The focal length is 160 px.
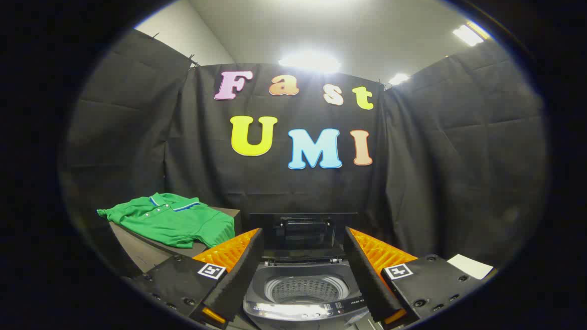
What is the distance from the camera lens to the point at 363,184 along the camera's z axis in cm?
110.3

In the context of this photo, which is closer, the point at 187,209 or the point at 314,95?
the point at 187,209

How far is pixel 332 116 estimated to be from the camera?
1.131 m

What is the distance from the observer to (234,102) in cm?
107.8

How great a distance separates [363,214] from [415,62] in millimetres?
2941

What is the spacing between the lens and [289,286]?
424 mm

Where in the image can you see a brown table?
(144, 250)

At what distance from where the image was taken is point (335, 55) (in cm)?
208.9

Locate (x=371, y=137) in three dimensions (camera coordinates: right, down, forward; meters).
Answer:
(0.593, -0.248, 1.144)

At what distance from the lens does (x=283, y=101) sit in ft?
3.697

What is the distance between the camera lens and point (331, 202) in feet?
3.461

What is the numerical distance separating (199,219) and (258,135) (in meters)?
0.817

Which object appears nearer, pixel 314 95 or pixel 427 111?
pixel 427 111

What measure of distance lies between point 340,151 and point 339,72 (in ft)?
2.879

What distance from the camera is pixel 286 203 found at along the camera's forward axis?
1.025 m

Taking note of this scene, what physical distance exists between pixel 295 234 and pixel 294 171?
605mm

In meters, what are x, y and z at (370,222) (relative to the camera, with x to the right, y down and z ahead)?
(0.589, 0.521, 1.105)
